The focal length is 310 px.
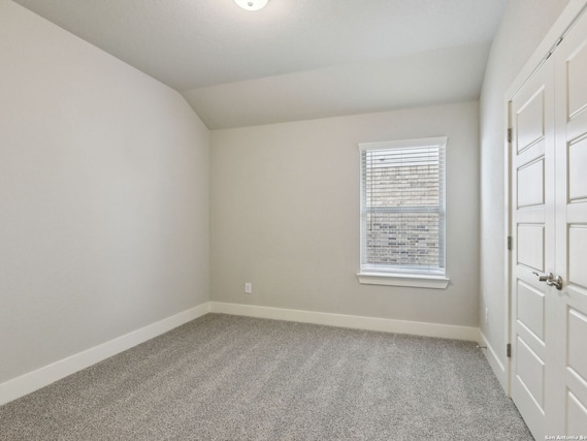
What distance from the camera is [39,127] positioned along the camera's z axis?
7.74 ft

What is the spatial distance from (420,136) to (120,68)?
9.96ft

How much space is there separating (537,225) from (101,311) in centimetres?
332

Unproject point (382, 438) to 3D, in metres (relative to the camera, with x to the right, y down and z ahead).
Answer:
(0.49, 1.21, 1.72)

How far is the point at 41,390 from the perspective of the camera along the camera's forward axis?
7.53 ft

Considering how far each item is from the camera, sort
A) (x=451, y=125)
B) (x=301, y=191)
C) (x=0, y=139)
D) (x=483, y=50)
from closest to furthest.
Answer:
1. (x=0, y=139)
2. (x=483, y=50)
3. (x=451, y=125)
4. (x=301, y=191)

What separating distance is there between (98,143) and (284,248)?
217 centimetres

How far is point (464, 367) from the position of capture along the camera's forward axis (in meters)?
2.52

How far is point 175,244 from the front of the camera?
12.0 ft

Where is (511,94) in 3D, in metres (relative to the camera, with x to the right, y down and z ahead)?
(1.45, -0.84, 2.03)

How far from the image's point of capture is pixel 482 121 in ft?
9.58

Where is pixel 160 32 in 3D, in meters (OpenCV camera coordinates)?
(-1.08, -1.53, 2.58)

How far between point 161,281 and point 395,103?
10.4 ft

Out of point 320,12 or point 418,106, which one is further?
point 418,106

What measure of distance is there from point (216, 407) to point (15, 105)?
8.09 ft

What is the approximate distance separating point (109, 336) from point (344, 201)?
2.67 m

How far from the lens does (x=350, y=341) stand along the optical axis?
3.13 meters

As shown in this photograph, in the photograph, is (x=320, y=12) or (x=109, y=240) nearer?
(x=320, y=12)

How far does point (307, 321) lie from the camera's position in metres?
3.72

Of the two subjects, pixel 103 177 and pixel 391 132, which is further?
pixel 391 132

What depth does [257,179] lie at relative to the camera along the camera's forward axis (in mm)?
3976

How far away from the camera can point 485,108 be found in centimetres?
278

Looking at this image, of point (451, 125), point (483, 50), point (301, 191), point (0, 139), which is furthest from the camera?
point (301, 191)
